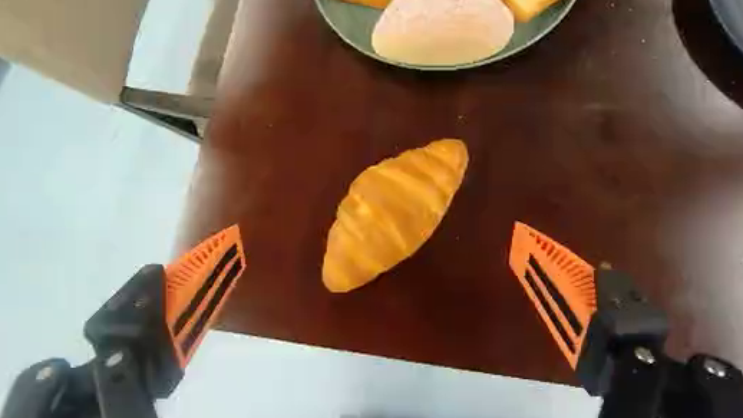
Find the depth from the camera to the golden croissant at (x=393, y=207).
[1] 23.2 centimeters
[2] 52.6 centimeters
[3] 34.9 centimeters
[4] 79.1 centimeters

[1]

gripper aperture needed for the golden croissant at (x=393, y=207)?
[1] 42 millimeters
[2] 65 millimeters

[2]

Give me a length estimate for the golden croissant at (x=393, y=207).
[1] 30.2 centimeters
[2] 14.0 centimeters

[2]

